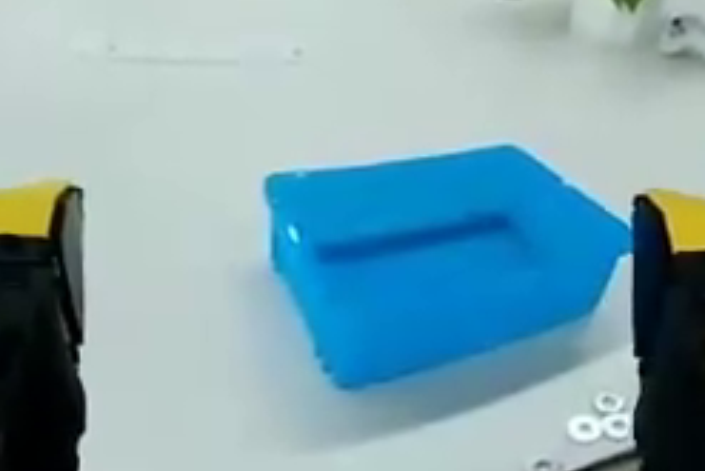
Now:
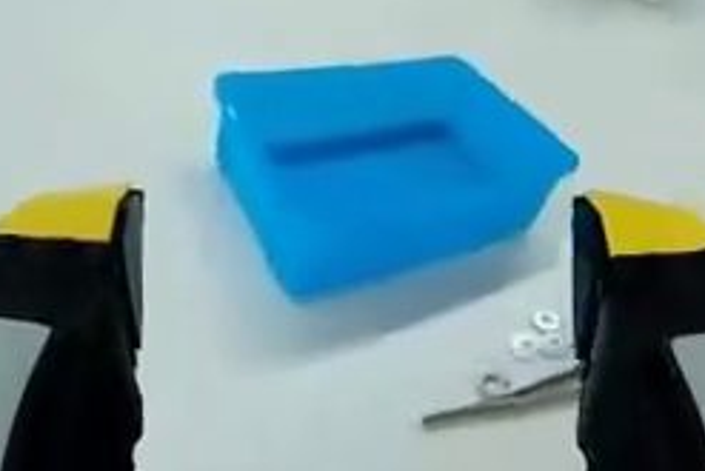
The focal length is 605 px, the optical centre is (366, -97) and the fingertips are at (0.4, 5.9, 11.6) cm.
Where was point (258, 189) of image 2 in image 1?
[310, 286]
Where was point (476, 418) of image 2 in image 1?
out of view
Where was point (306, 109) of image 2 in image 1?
[359, 206]
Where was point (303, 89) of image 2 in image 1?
[356, 186]
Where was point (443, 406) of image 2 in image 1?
out of view
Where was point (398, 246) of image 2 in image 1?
[446, 335]
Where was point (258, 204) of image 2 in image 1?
[310, 299]
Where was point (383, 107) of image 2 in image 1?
[438, 200]
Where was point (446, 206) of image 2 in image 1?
[502, 294]
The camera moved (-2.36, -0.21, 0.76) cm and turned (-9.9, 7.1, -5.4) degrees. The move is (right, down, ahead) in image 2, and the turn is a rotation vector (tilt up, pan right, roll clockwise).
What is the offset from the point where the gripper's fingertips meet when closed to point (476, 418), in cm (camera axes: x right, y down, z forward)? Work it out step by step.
Match in image 1: out of view, so can't triangulate
Estimated depth ~ 17.7 cm
Right of the camera ~ 4.5 cm
Down from the camera ~ 21.0 cm
Offset = (right, down, depth) - fingertips = (4.5, 21.0, 17.7) - (0.4, 5.9, 11.6) = (4.1, 15.1, 6.1) cm
Would the fingertips close on that exact spot? no
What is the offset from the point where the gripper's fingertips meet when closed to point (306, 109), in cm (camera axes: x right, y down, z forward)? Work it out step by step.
Match in image 1: (359, 206)
Lens distortion: significant, but it mostly cancels in the depth
Corrected for the turn = (359, 206) rotated by (9.9, -7.1, 5.4) degrees = (264, 82)
Disparity in x = 264 - 306 = -42 px
Pixels from centre = 264 - 366 = -102 px
Depth = (focal length * move right - pixels from centre * move ahead) / disparity = (605 * (-2.36) - (-102) * 0.76) / (-42) = (-1427.8 - (-77.52)) / (-42) = -1350.28 / (-42) = 32.1 cm
Right of the camera ~ -3.3 cm
Down from the camera ~ 11.5 cm
Offset = (right, down, depth) - fingertips = (-3.3, 11.5, 32.1) - (0.4, 5.9, 11.6) = (-3.7, 5.6, 20.5) cm
Would the fingertips close on that exact spot? no
